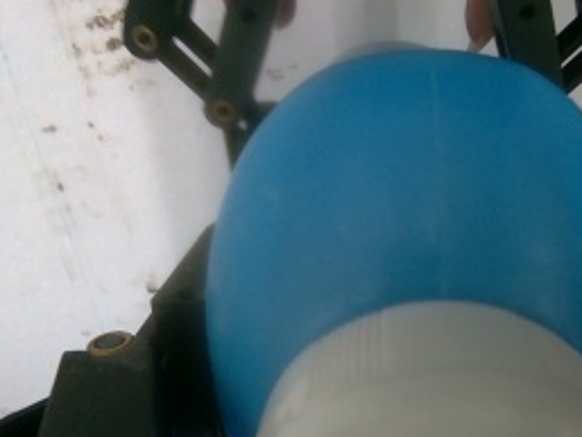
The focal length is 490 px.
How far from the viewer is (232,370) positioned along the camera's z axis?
3.34 inches

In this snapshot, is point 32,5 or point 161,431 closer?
point 161,431

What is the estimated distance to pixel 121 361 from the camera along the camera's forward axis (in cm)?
8.3

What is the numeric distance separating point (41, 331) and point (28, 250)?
0.06m

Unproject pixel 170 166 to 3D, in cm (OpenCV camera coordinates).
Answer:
(-6.3, -2.8, 27.2)

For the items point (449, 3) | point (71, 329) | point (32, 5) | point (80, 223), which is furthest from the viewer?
point (71, 329)

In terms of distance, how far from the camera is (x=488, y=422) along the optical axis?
0.162ft

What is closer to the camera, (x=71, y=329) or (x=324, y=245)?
(x=324, y=245)

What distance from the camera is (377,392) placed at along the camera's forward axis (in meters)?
0.06

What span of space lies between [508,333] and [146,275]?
0.859 feet

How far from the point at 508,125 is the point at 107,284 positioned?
0.28 m

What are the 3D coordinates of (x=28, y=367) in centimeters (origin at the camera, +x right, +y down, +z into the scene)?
(-17.0, 9.8, 33.5)

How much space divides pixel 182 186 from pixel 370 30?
127mm

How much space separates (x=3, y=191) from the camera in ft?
0.96

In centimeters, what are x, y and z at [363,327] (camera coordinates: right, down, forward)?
(1.0, 1.5, 6.8)

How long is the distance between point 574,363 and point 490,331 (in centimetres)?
1.1

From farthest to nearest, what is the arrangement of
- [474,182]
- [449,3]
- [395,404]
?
[449,3] → [474,182] → [395,404]

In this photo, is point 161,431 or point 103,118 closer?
point 161,431

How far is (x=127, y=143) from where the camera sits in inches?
10.72

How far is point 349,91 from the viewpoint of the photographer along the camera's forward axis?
81 millimetres

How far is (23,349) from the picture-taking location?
331 mm

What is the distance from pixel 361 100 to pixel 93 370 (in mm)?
61

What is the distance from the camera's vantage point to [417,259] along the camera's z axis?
72 millimetres
